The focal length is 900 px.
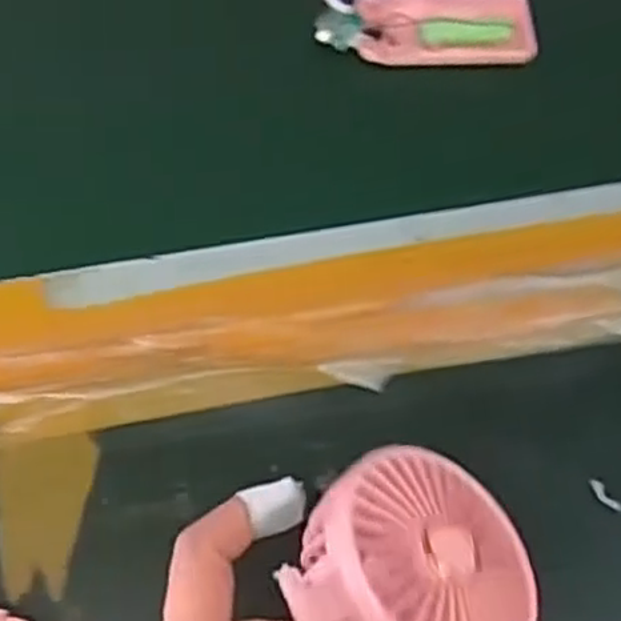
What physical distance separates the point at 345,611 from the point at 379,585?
1.5 cm

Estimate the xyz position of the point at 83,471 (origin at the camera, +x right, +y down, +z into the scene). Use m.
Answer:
(-0.103, 0.073, 0.400)

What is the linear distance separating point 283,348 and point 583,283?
14.8cm

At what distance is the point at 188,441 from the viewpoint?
413mm

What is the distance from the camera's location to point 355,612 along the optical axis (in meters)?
0.313

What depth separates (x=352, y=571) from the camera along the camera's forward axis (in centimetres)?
31.5

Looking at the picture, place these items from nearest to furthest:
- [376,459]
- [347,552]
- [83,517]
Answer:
[347,552] → [376,459] → [83,517]

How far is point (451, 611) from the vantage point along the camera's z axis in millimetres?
324

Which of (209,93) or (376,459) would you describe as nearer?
(376,459)

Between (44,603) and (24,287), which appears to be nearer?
(44,603)

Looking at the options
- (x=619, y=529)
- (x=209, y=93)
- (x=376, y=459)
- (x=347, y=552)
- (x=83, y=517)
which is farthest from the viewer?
(x=209, y=93)

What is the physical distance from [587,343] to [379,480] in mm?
155

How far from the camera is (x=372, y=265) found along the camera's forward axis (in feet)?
1.428

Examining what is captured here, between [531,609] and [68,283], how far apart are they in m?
0.244

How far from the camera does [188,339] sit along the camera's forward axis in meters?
0.411

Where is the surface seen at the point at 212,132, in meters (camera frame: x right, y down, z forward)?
(-0.077, -0.141, 0.702)

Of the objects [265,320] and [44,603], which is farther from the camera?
[265,320]

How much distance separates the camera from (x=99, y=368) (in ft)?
1.339

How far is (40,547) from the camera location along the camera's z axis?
1.262 ft

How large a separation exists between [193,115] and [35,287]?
31.9 centimetres

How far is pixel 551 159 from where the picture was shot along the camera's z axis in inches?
28.34

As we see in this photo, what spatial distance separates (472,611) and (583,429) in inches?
6.13

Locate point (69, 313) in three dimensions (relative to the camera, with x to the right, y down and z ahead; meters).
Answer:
(-0.111, 0.002, 0.405)
